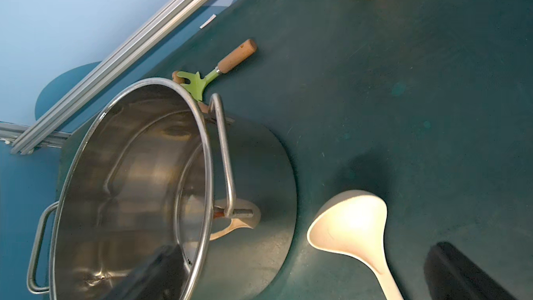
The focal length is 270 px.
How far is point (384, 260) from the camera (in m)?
0.293
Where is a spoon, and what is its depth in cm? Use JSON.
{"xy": [347, 226], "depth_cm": 28.6}
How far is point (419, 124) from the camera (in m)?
0.316
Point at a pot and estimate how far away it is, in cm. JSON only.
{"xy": [147, 173], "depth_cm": 40.8}
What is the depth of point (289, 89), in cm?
42.5
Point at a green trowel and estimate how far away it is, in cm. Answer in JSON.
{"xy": [197, 83], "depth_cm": 53.5}
